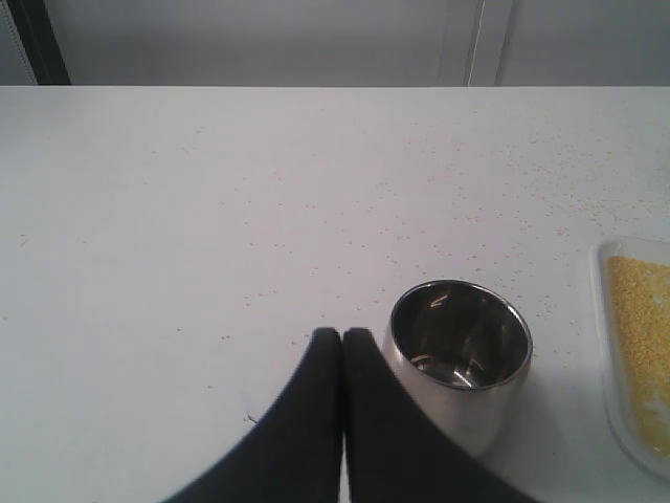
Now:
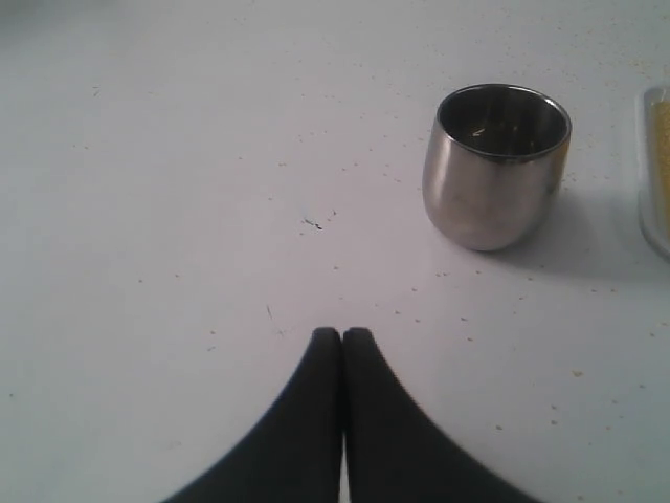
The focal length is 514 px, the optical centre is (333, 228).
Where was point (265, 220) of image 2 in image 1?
[205, 421]
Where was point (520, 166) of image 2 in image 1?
[482, 394]
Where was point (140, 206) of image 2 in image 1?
[62, 404]
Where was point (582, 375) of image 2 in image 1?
out of view
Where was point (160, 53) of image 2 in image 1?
[103, 191]
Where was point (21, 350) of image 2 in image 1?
out of view
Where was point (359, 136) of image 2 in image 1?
[312, 299]
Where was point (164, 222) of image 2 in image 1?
[88, 427]
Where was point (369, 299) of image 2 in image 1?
out of view
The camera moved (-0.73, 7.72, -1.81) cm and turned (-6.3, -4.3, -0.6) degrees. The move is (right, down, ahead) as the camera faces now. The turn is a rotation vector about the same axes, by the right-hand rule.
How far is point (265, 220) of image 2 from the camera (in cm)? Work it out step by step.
In image 1: (205, 421)
Lens distortion: small
With the camera's turn undone = (205, 421) rotated by (6.3, 4.3, 0.6) degrees = (247, 355)
Disparity in y = 355 - 220 = 135 px
Pixels from centre = 355 - 228 = 127 px
Depth = (focal length * move down - pixels from centre * move ahead) / disparity = (514 * 7.72 - 127 * (-1.81)) / 135 = (3968.08 - (-229.87)) / 135 = 4197.95 / 135 = 31.1 cm
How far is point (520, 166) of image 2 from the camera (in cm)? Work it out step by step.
In image 1: (482, 394)
Lens distortion: small
With the camera's turn undone = (482, 394) rotated by (6.3, 4.3, 0.6) degrees = (518, 338)
Disparity in y = 338 - 166 = 172 px
Pixels from centre = 338 - 228 = 110 px
Depth = (focal length * move down - pixels from centre * move ahead) / disparity = (514 * 7.72 - 110 * (-1.81)) / 172 = (3968.08 - (-199.1)) / 172 = 4167.18 / 172 = 24.2 cm
